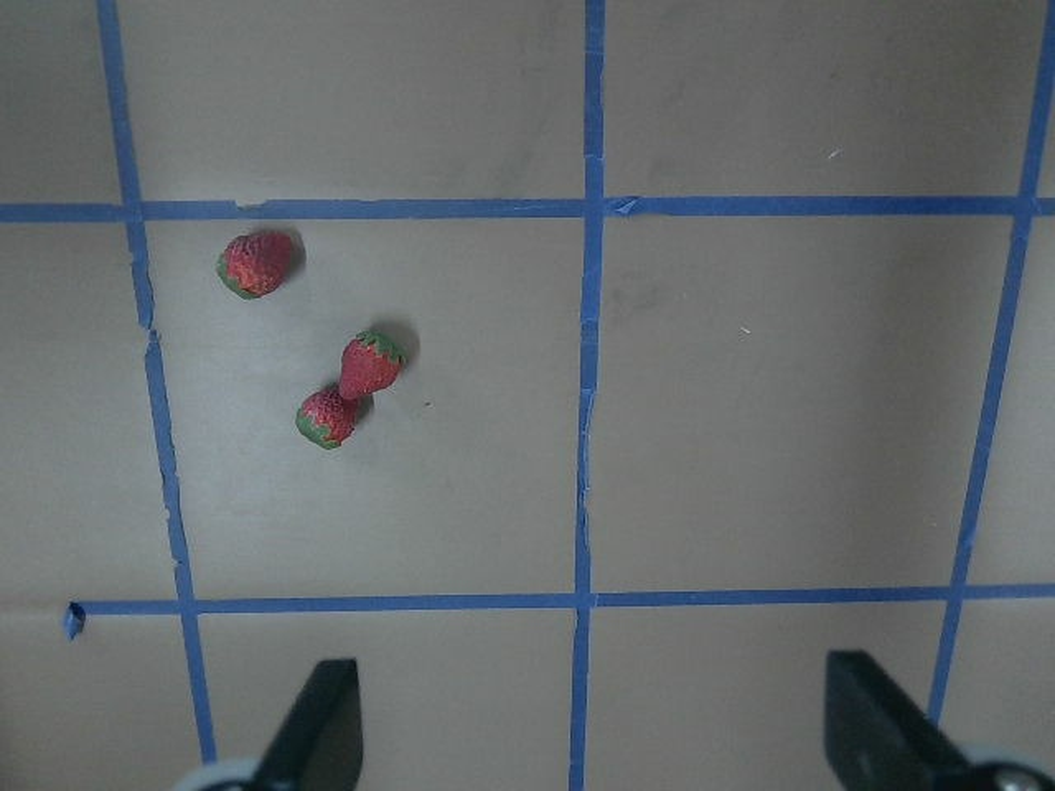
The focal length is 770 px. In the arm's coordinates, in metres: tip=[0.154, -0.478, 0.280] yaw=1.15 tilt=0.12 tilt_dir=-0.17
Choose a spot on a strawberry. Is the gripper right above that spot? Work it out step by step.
Strawberry: at (254, 262)
Where the gripper would land: (539, 391)
Gap right in the picture ≈ -0.142 m
Gap up in the picture ≈ 0.078 m
Picture right, in the arm's axes = (cos(yaw), sin(yaw)) = (cos(1.15), sin(1.15)) = (0.408, 0.913)
Picture up, in the arm's axes = (-sin(yaw), cos(yaw)) = (-0.913, 0.408)
Move = gap right · picture right + gap up · picture up = -0.142 · (0.408, 0.913) + 0.078 · (-0.913, 0.408) = (-0.129, -0.098) m
Target = tip + move = (0.154, -0.478) + (-0.129, -0.098) = (0.025, -0.576) m
Distance to move = √((-0.129)² + (-0.098)²) = 0.162 m
Lined up (within 0.02 m)? 0.162 ≥ 0.02, so no
